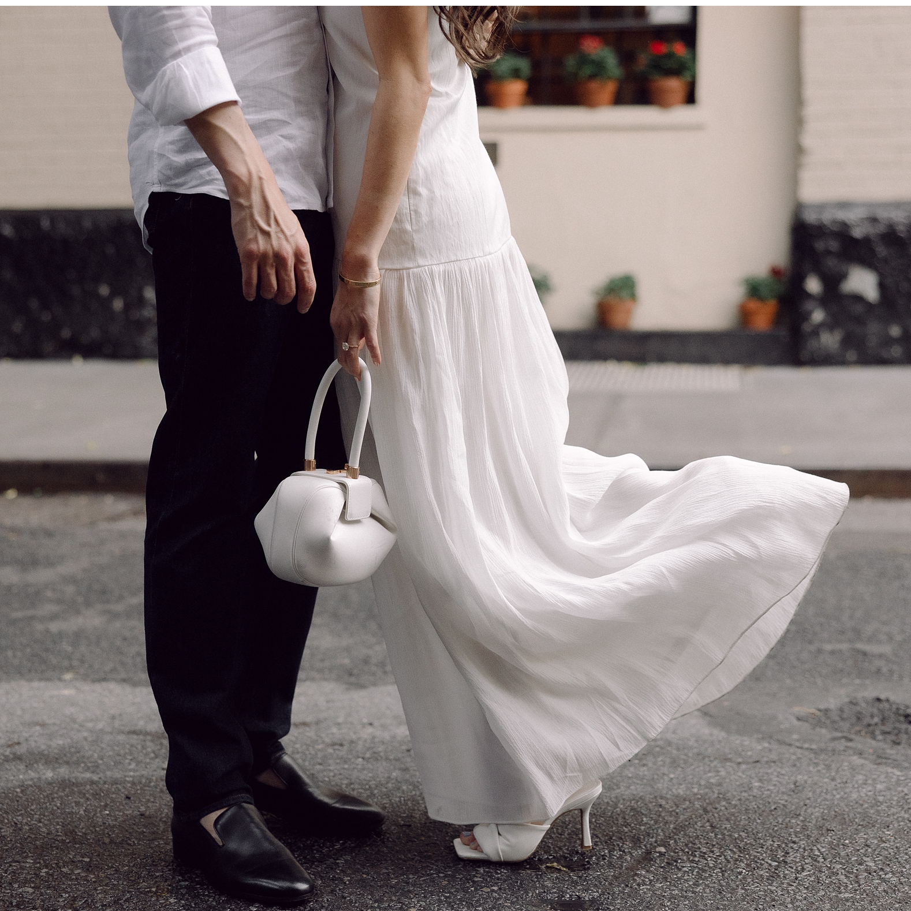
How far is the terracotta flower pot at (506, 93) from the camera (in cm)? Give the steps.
Edge pixels: (485, 89), (527, 89)
Actual span ≈ 28.7 cm
Span in pixels = 527 - 485 = 42 px
Focal length ≈ 1420 px
Depth = focal length × actual span / span in pixels = 1420 × 28.7 / 42 = 970.3 cm
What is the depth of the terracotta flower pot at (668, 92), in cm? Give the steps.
Edge pixels: (647, 89), (689, 89)
Actual span ≈ 28.3 cm
Span in pixels = 689 - 647 = 42 px
Depth = focal length × actual span / span in pixels = 1420 × 28.3 / 42 = 956.8 cm
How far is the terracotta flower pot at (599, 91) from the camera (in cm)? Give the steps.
Edge pixels: (574, 89), (617, 89)
Actual span ≈ 29.2 cm
Span in pixels = 617 - 574 = 43 px
Depth = focal length × actual span / span in pixels = 1420 × 29.2 / 43 = 964.3 cm
